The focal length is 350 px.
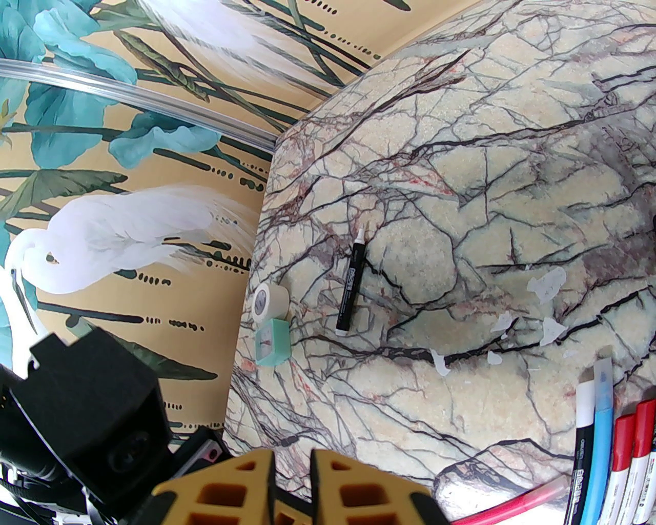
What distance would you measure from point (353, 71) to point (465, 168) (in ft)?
1.174

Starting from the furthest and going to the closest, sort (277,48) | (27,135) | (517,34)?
(27,135), (277,48), (517,34)

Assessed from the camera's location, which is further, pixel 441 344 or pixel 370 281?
pixel 370 281

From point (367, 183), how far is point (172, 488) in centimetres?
42.7

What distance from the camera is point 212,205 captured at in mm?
772

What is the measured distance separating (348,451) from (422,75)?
47.7cm

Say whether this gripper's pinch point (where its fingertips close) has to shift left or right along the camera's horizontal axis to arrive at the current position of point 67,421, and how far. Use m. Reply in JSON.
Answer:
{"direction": "left", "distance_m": 0.062}

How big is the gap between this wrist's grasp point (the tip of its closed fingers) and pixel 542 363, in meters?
0.211

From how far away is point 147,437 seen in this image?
94mm

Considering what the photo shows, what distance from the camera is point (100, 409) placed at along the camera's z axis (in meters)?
0.074

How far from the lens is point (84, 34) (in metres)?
0.459

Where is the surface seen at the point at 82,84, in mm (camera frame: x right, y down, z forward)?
(-504, -429, 602)

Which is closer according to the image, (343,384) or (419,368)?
(419,368)

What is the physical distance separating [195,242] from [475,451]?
676 mm

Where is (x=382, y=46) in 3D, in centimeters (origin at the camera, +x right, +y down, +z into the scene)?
(14.2, -36.0, 46.6)

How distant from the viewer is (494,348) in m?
0.238

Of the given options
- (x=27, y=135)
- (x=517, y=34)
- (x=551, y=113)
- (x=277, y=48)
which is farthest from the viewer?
(x=27, y=135)

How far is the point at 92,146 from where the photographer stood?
0.636 m

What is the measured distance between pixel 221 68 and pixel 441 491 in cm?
74.2

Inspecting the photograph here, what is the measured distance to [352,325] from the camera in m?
0.402

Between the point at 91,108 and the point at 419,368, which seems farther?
the point at 91,108

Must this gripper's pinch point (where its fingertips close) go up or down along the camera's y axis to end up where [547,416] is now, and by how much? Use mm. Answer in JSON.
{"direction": "down", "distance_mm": 61}

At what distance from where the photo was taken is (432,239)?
32.6 centimetres

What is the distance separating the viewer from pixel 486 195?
27.5 cm

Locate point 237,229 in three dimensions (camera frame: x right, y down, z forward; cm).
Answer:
(-13.7, -8.3, 79.8)

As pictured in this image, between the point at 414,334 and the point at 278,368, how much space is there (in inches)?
10.70

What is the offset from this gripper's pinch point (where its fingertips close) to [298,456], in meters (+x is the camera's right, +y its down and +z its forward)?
(0.001, 0.215, 0.336)
